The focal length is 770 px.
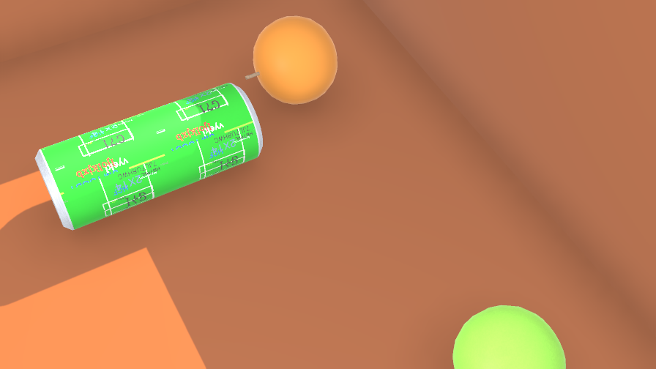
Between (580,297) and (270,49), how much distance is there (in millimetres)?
256

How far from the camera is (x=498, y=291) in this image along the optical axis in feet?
1.561

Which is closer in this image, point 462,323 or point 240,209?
point 462,323

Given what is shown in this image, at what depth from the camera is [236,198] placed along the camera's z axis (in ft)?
1.667

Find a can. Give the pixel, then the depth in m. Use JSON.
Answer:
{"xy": [149, 154], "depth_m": 0.466}

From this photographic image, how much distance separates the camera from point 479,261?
1.601ft

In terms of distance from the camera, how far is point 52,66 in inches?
22.51

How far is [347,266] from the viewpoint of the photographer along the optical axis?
48.1 centimetres

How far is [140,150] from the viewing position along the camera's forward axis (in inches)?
18.30

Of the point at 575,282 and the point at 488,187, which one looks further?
the point at 488,187

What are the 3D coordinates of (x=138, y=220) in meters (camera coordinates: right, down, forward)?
(-0.122, 0.023, 0.494)

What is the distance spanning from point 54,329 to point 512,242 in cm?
28.5

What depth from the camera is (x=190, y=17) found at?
0.612 meters

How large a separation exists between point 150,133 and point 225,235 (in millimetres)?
79

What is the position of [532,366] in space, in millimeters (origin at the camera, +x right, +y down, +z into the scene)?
(102, 91, 386)

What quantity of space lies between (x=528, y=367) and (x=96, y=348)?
0.782ft

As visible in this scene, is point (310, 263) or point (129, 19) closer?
point (310, 263)

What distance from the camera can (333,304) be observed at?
46.5cm
